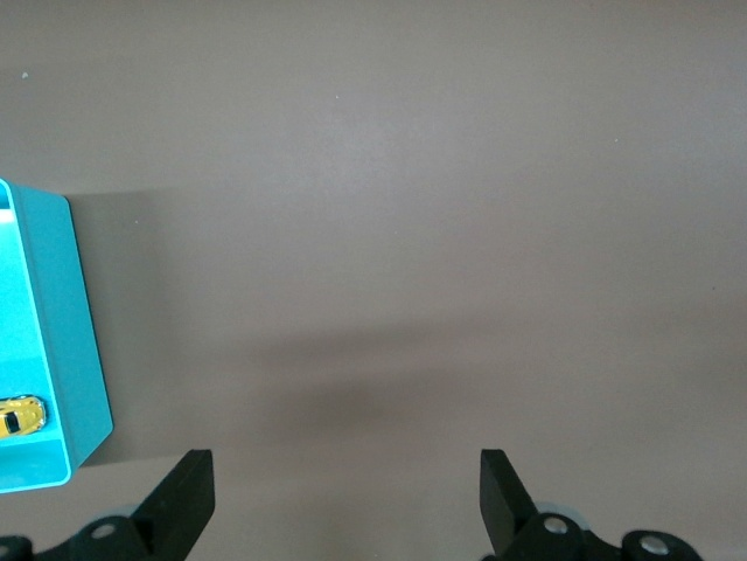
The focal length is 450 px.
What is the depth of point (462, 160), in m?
0.545
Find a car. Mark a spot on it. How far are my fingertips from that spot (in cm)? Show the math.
Where the fingertips would meet: pixel (348, 456), depth ≈ 16.4 cm
Car: pixel (19, 416), depth ≈ 53.5 cm
Ahead = object depth − fingertip depth = 53.5 − 16.4 = 37.1 cm
Right of the fingertips ≈ -41.7 cm
Down from the fingertips ≈ 9.4 cm
Distance = √(ahead² + right² + down²) = √(37.1² + (-41.7)² + 9.4²) = 56.6 cm
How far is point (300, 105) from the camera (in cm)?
53.0
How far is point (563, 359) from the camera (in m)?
0.584
